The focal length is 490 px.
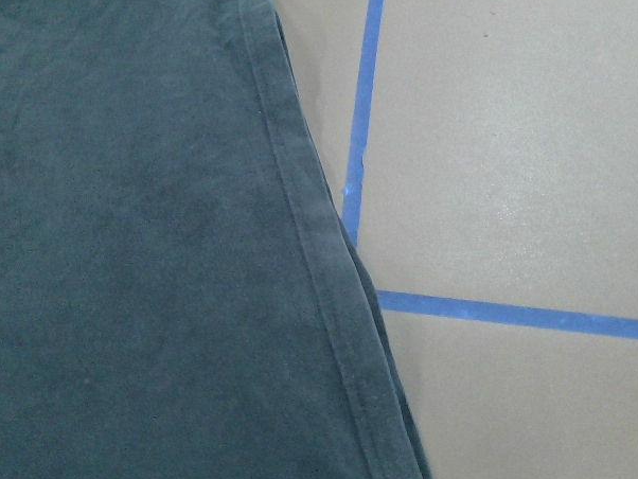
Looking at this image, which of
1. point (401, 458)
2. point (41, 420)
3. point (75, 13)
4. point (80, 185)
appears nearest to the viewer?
point (401, 458)

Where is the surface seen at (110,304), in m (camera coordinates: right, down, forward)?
(-0.105, 0.033, 0.247)

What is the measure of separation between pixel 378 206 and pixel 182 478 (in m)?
0.164

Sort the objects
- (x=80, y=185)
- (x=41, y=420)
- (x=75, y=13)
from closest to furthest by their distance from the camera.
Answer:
(x=41, y=420), (x=80, y=185), (x=75, y=13)

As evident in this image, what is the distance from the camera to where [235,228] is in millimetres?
257

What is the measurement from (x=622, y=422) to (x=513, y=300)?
70mm

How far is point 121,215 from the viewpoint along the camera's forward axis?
10.47 inches

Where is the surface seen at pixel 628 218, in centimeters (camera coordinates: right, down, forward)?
(16.4, -1.1, 25.9)

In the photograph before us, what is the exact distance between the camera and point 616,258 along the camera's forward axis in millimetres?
250

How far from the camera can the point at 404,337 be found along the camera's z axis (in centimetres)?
23.9

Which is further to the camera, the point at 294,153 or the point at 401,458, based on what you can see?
the point at 294,153

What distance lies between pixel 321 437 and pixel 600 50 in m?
0.286

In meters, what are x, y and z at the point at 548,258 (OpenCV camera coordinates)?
(0.118, 0.010, 0.252)

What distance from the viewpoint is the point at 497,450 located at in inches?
8.51

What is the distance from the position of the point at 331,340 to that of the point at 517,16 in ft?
0.819

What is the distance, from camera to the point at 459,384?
0.751 ft

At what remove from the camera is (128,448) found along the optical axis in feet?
0.727

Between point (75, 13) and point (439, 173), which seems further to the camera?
point (75, 13)

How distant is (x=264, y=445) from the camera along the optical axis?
216mm

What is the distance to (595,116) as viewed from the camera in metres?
0.287

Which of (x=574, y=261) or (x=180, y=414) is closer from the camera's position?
(x=180, y=414)

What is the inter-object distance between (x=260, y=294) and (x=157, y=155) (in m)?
0.104

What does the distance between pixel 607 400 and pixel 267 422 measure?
15.5cm
